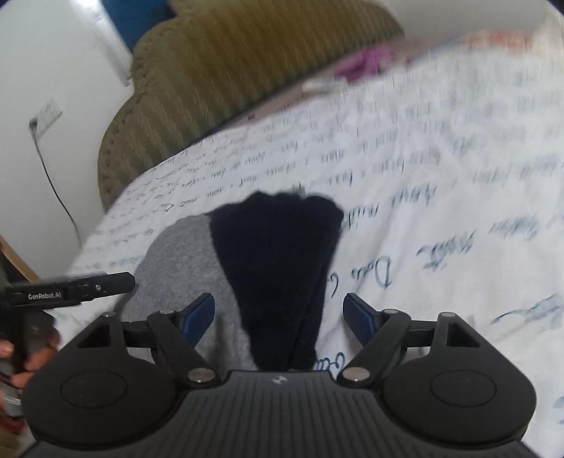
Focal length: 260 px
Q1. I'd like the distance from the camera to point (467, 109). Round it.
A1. 26 cm

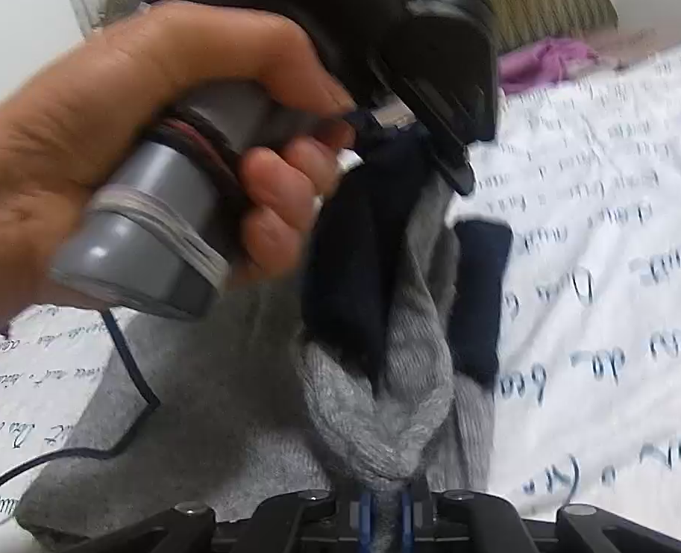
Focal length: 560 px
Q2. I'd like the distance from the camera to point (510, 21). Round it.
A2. 154 cm

